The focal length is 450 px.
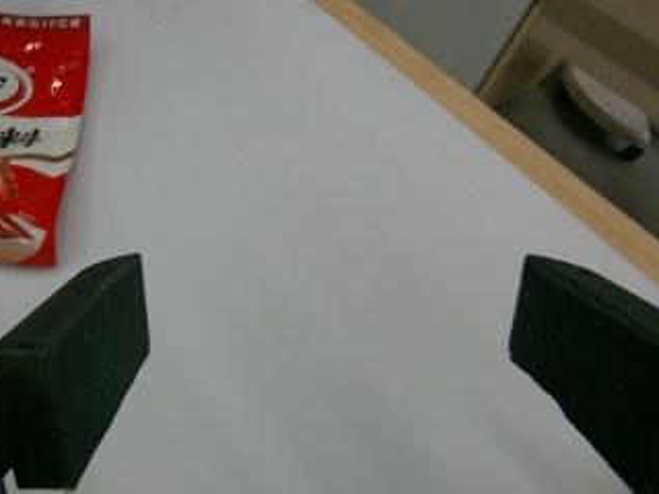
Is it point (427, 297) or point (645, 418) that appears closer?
point (645, 418)

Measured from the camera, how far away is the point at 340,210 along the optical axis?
0.321m

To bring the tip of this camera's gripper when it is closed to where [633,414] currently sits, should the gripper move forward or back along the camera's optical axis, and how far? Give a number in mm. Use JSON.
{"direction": "back", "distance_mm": 39}

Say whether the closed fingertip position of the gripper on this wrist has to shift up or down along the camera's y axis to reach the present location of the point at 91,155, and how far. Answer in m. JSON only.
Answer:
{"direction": "up", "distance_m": 0.068}

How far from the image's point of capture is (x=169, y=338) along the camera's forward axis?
232mm

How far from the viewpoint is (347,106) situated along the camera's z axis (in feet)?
1.295

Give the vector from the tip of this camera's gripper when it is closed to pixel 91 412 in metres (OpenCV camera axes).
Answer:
(-0.037, 0.021, -0.043)

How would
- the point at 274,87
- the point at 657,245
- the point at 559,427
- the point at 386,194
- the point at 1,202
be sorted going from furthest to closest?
the point at 657,245, the point at 274,87, the point at 386,194, the point at 559,427, the point at 1,202

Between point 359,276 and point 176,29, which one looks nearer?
point 359,276

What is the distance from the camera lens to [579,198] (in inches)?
17.50

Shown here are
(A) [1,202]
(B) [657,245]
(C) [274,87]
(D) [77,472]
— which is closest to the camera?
(D) [77,472]

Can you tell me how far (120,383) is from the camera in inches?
3.16

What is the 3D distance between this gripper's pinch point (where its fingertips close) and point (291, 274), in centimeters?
16.7

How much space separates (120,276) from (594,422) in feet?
0.290

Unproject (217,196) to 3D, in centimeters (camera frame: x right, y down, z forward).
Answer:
(-7.6, -3.4, 29.6)

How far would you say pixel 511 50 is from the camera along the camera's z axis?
1355 millimetres

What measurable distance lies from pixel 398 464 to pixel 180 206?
0.197 meters

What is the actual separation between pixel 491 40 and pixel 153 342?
4.729 ft

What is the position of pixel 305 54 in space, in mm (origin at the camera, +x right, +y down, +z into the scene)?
(-23, -183, 424)

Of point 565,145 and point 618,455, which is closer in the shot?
point 618,455

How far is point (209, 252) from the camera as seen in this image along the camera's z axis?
27.0 cm

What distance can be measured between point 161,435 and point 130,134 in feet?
0.678

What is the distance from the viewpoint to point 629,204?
150.7 cm

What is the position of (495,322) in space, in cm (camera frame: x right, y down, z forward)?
(10.7, 4.9, 30.2)

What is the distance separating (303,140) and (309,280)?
5.08 inches

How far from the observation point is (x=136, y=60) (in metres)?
0.354

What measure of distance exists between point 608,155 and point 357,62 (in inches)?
60.71
